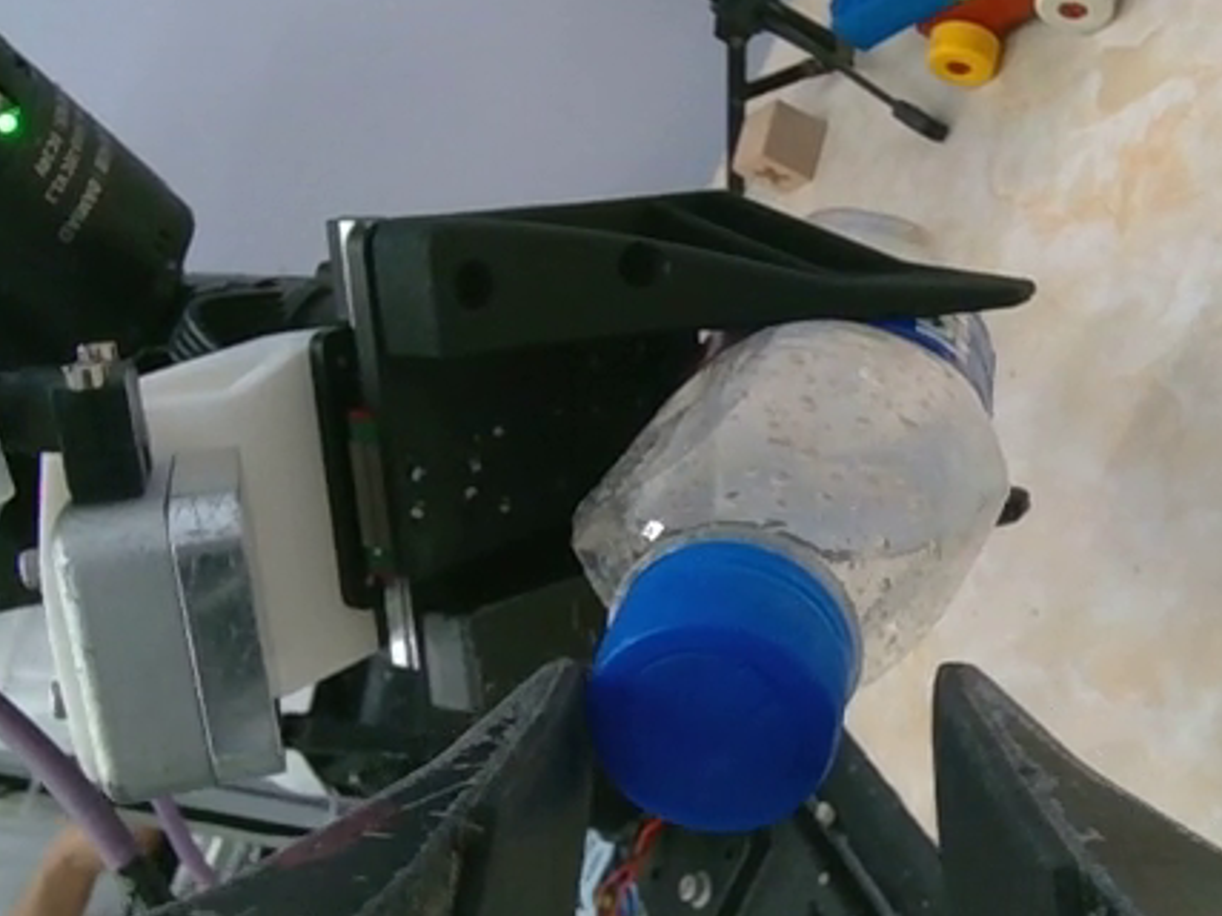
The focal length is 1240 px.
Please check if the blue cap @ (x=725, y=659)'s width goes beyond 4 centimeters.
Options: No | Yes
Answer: No
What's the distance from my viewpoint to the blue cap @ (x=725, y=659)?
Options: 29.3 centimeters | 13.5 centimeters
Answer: 13.5 centimeters
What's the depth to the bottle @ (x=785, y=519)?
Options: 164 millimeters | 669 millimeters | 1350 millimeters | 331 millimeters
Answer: 164 millimeters
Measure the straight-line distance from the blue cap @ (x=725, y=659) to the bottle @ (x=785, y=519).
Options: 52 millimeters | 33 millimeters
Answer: 33 millimeters
